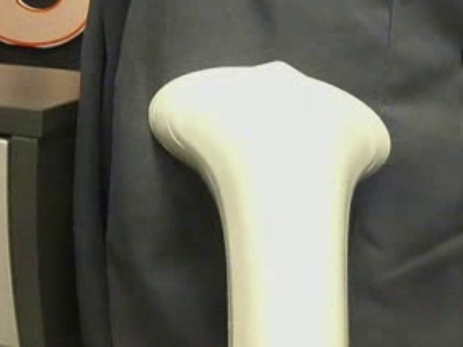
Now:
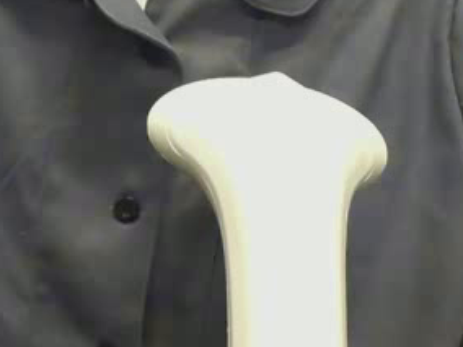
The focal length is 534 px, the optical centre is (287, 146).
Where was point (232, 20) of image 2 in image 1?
out of view
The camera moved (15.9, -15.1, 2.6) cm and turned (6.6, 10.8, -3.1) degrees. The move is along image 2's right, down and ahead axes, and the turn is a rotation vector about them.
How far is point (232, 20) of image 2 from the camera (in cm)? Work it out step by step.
Same point in image 1: out of view, so can't triangulate
Estimated depth ≈ 29.8 cm
